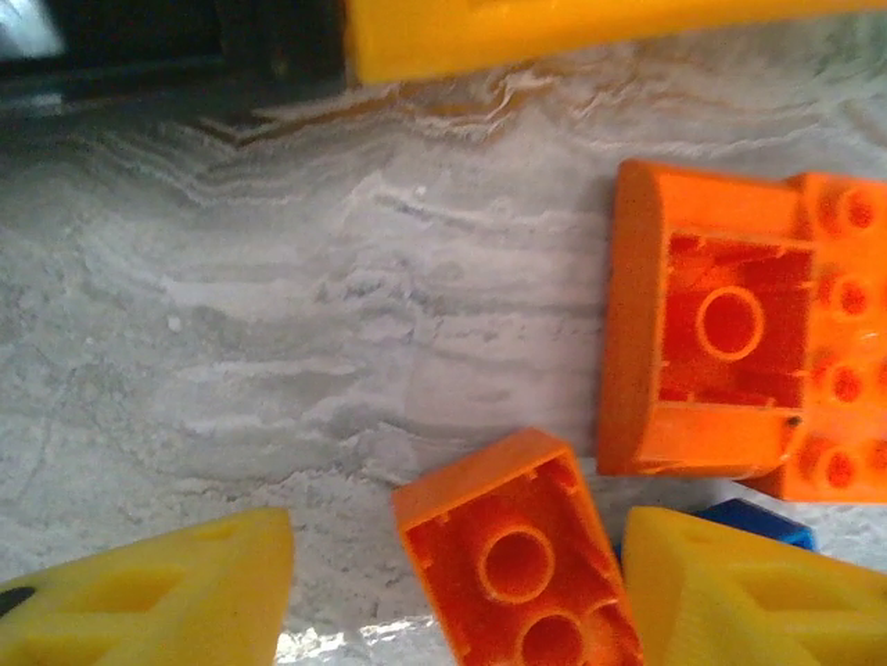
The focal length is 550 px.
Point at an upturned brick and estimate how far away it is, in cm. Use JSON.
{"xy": [520, 562], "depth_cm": 9.4}
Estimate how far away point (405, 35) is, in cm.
7.3
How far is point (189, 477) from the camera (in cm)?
10.2
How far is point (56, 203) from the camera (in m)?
0.097
